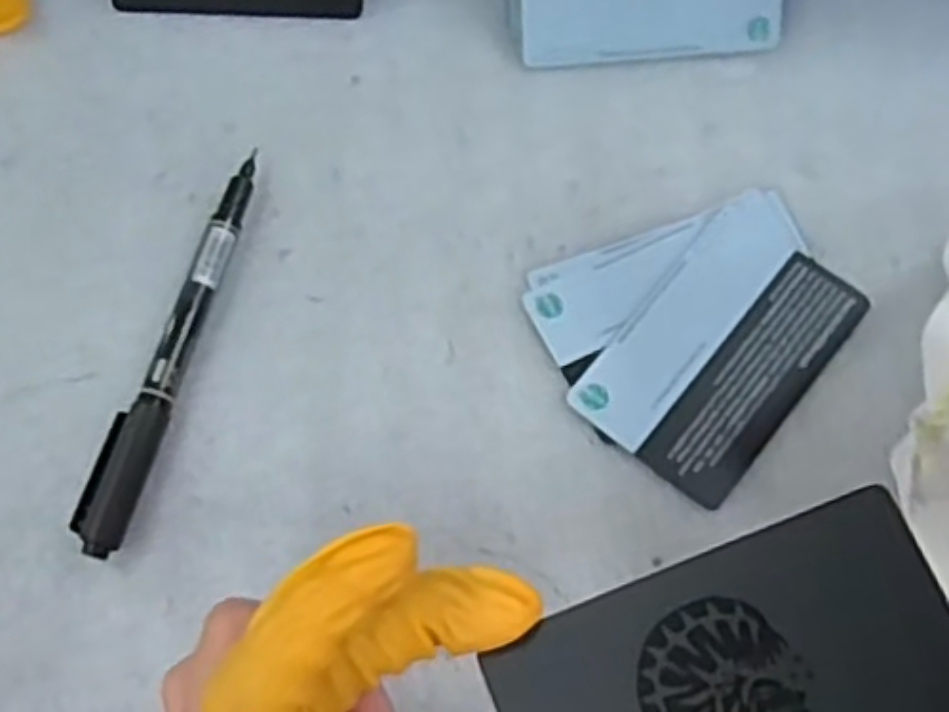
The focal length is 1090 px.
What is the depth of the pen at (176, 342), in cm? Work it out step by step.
Edges: (248, 155), (88, 556)
Real size parallel to the image plane ≈ 12.8 cm
Size in pixels = √((248 − 88)² + (556 − 155)²) = 432 px
Distance from the camera = focal length × real size ÷ size in pixels = 1090 × 12.8 ÷ 432 = 32.3 cm
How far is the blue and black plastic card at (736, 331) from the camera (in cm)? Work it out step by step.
Edges: (792, 215), (607, 441)
Real size parallel to the image plane ≈ 8.7 cm
Size in pixels = √((792 − 607)² + (441 − 215)²) = 292 px
Distance from the camera = focal length × real size ÷ size in pixels = 1090 × 8.7 ÷ 292 = 32.5 cm
